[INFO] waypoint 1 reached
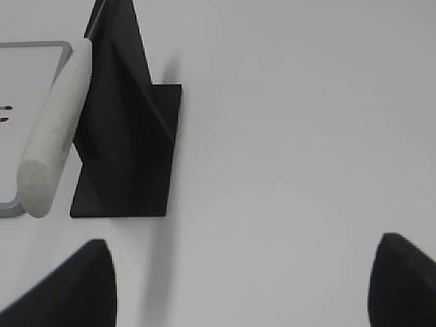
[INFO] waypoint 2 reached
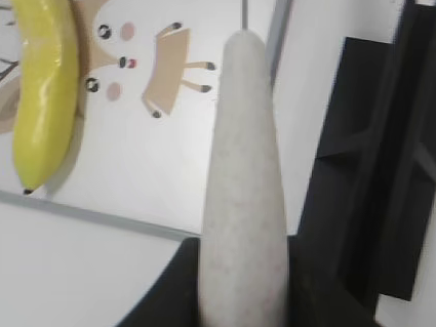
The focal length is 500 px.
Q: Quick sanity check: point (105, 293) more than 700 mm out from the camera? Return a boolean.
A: false
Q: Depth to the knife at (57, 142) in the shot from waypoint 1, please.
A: 275 mm
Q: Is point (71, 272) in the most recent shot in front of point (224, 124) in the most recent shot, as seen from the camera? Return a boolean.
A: false
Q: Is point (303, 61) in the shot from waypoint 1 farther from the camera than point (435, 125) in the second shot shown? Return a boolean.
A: true
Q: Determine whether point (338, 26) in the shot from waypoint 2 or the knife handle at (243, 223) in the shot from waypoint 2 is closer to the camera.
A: the knife handle at (243, 223) in the shot from waypoint 2
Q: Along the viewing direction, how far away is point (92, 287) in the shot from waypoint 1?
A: 104 mm
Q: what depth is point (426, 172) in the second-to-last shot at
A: 420 mm
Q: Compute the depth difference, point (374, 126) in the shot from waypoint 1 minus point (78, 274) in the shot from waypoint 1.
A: 356 mm
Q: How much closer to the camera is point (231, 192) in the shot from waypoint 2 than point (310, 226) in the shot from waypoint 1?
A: 296 mm
